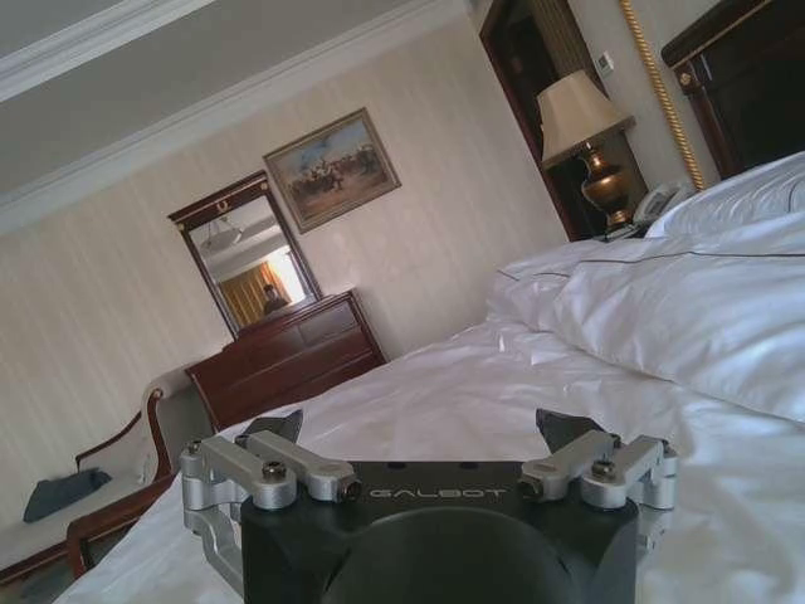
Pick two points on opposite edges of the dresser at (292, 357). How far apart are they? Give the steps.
Actual span ≈ 113.5 cm
Opposite edges: (201, 393), (368, 327)
Apparent span = √((368 - 201)² + (393 - 327)²) = 180 px
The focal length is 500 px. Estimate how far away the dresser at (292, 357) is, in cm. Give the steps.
Distance from the camera = focal length × actual span / apparent span = 500 × 113.5 / 180 = 315.3 cm
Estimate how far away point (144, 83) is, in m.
2.836
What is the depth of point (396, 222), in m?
3.523
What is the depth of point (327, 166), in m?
3.474
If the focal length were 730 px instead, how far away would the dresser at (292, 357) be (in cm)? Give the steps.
Distance from the camera = focal length × actual span / apparent span = 730 × 113.5 / 180 = 460.3 cm
